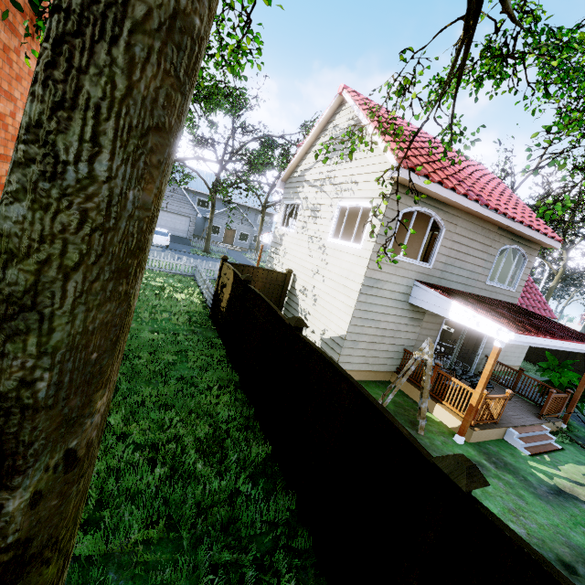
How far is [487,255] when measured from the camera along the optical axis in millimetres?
10445

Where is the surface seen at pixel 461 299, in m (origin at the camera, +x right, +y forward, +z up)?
(4.96, 8.60, -0.20)

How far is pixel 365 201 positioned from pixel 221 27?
6171 millimetres

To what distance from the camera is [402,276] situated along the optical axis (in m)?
9.09

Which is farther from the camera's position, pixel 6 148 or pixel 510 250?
pixel 510 250

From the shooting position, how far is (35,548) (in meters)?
1.32

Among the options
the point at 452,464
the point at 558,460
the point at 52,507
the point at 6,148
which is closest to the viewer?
the point at 52,507

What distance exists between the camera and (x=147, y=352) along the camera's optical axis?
25.5 ft

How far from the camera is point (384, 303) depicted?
9.09 m

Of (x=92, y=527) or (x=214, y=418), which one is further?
(x=214, y=418)

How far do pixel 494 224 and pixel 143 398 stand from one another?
1172cm

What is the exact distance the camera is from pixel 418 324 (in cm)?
999

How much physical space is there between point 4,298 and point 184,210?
113ft

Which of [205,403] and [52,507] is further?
[205,403]

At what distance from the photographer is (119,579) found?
10.3ft

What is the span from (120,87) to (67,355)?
101 centimetres

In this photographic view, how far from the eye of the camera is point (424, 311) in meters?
9.92

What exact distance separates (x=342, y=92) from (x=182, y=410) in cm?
1146

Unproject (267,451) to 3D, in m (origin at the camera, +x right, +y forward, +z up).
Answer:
(-0.47, 5.44, -2.95)

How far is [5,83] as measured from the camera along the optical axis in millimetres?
4754

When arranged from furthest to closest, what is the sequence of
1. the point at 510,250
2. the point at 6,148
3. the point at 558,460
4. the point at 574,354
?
the point at 574,354 → the point at 510,250 → the point at 558,460 → the point at 6,148

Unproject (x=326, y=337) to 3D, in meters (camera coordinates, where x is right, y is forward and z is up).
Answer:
(1.14, 9.70, -1.50)

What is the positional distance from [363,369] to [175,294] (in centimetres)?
874
